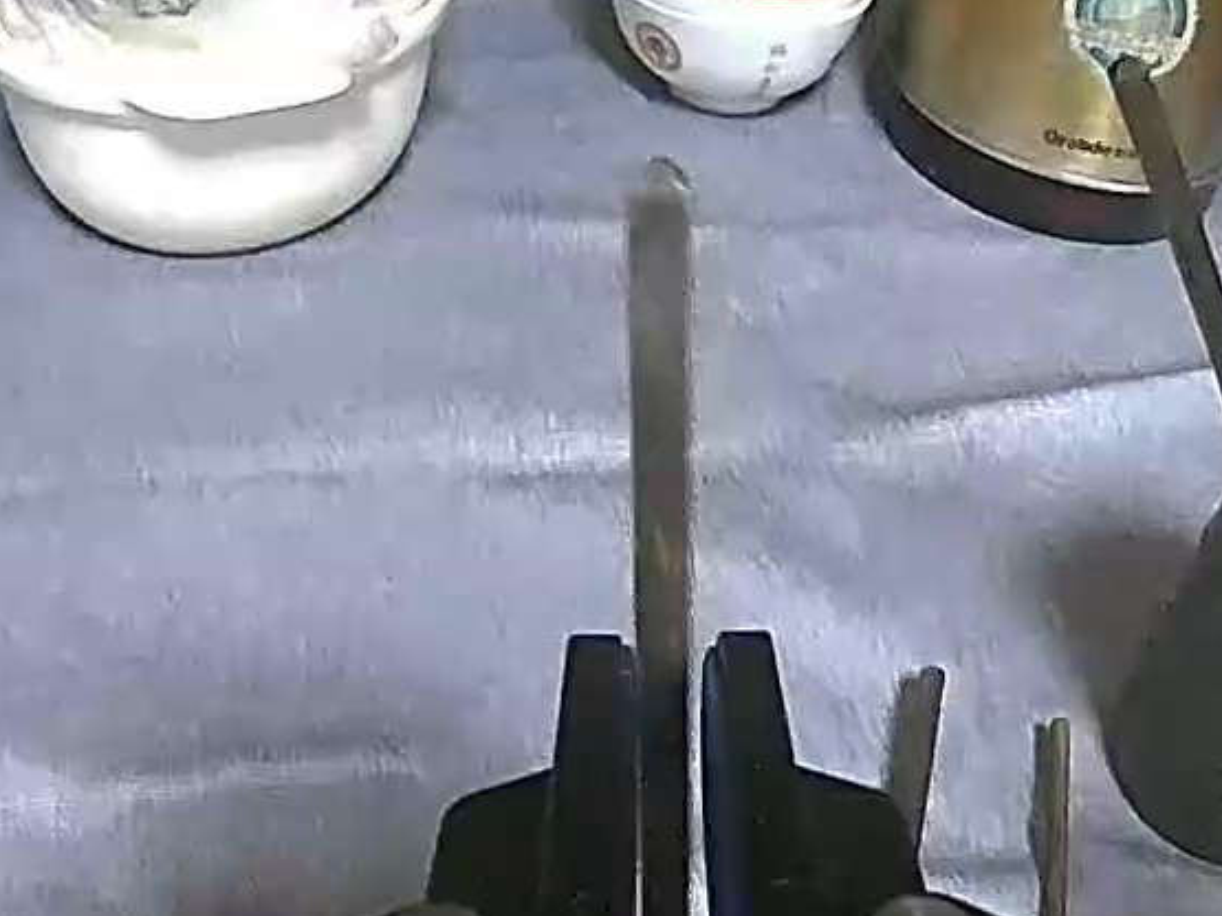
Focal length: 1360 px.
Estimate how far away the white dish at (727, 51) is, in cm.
55.3
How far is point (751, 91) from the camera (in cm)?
55.1
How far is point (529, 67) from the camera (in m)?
0.59
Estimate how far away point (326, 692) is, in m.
0.33
